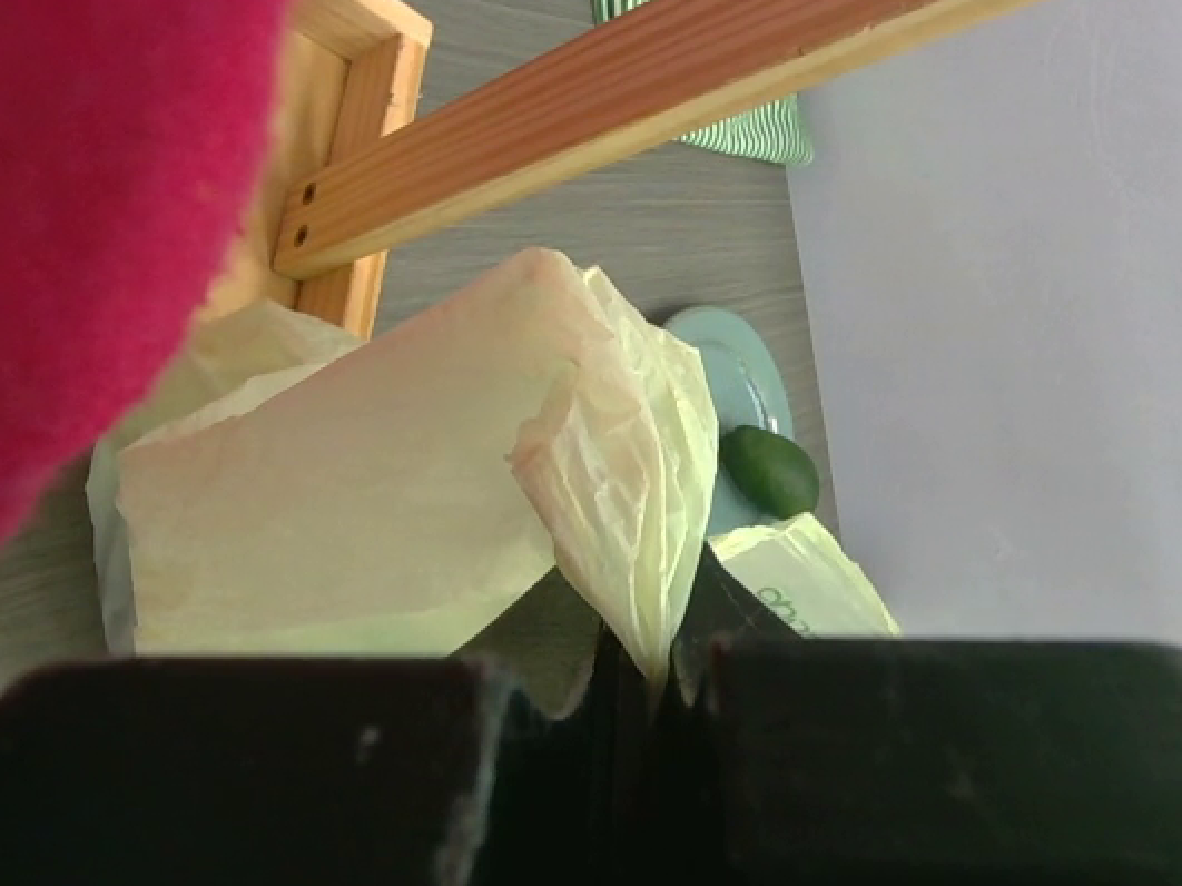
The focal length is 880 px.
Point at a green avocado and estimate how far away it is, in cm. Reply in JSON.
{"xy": [775, 473], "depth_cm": 67.4}
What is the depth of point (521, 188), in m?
0.324
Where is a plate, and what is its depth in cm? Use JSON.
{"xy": [744, 384], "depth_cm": 72.3}
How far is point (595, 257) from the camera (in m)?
0.604
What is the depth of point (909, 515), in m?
0.851
